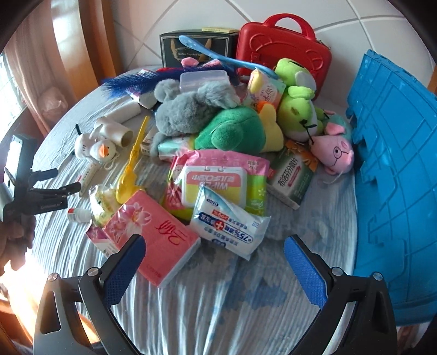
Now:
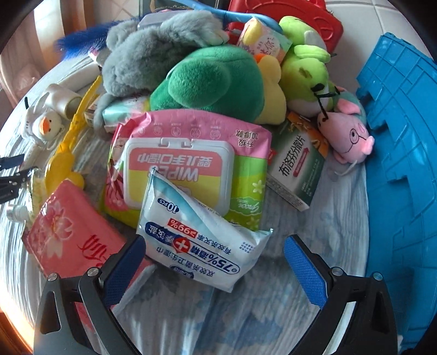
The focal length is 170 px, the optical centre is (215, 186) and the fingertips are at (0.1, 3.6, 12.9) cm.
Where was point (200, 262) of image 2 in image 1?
[229, 235]
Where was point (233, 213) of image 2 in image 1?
[248, 208]
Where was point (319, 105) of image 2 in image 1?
[307, 133]
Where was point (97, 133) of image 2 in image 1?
[152, 160]
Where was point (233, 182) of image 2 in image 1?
[247, 190]
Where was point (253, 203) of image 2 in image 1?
[259, 201]
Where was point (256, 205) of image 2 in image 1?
[261, 203]
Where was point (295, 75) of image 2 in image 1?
[288, 113]
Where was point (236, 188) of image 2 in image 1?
[249, 193]
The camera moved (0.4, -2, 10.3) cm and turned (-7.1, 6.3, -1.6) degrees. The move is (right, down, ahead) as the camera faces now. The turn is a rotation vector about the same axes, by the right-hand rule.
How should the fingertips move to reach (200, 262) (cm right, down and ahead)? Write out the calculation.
Match in image 1: (229, 235)
Lens distortion: small
Corrected for the turn = (229, 235) rotated by (7.1, -6.3, 1.6) degrees = (209, 213)
Parallax in y = 213 - 262 = -49 px
Pixels from centre = 213 - 186 = 27 px
Depth = (focal length · move down - pixels from centre · move ahead) / parallax = (170 · (-2) - 27 · 10.3) / (-49) = (-340 - 278.1) / (-49) = -618.1 / (-49) = 12.6 cm
Right of the camera ≈ -1.3 cm
Down from the camera ≈ 6.1 cm
From the fingertips = (right, down, depth) - fingertips = (-1.3, 6.1, 12.6) - (0.1, 3.6, 12.9) = (-1.4, 2.5, -0.3) cm
Is that point where the fingertips would close? no
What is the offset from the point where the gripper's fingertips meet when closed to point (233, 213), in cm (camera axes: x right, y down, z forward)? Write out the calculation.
Match in image 1: (248, 208)
Lens distortion: small
Corrected for the turn = (248, 208) rotated by (7.1, -6.3, 1.6) degrees = (228, 187)
Parallax in y = 187 - 213 = -26 px
Pixels from centre = 187 - 186 = 1 px
Depth = (focal length · move down - pixels from centre · move ahead) / parallax = (170 · (-2) - 1 · 10.3) / (-26) = (-340 - 10.3) / (-26) = -350.3 / (-26) = 13.5 cm
Right of the camera = (x - centre x) · depth / focal length = (233 - 215) · 13.5 / 170 = 1.4 cm
Down from the camera = (y - centre y) · depth / focal length = (213 - 186) · 13.5 / 170 = 2.1 cm
From the fingertips = (right, down, depth) - fingertips = (1.4, 2.1, 13.5) - (0.1, 3.6, 12.9) = (1.3, -1.5, 0.6) cm
Is that point where the fingertips would close? maybe
